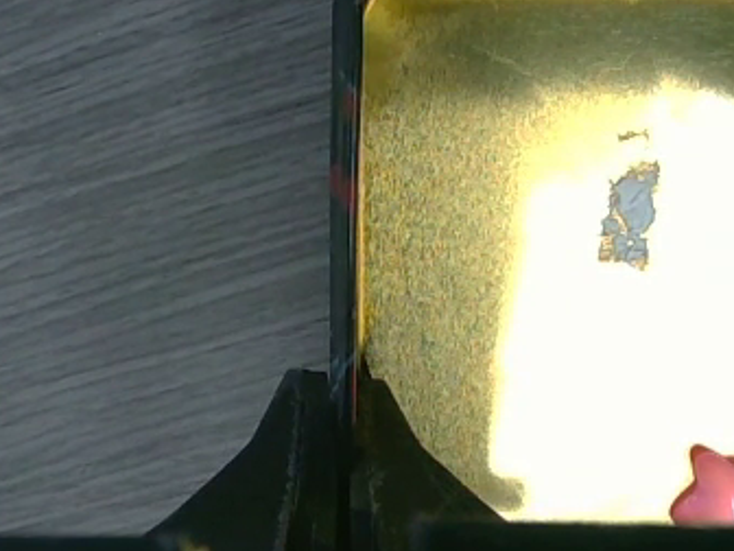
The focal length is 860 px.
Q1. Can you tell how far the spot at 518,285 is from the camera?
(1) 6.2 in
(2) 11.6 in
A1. (1)

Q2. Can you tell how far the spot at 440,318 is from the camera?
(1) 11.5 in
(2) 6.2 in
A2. (2)

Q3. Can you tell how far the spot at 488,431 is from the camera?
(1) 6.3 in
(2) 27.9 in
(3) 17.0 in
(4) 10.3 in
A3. (1)

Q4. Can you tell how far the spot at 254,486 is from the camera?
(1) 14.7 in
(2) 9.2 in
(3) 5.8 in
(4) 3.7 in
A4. (4)

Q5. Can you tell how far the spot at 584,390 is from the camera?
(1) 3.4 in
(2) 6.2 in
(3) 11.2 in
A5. (2)

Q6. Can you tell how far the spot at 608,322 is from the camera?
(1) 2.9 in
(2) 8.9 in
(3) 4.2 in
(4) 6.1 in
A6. (4)

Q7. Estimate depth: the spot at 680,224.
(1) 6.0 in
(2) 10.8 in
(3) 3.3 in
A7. (1)

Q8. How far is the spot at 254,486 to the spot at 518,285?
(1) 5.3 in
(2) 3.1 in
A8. (2)

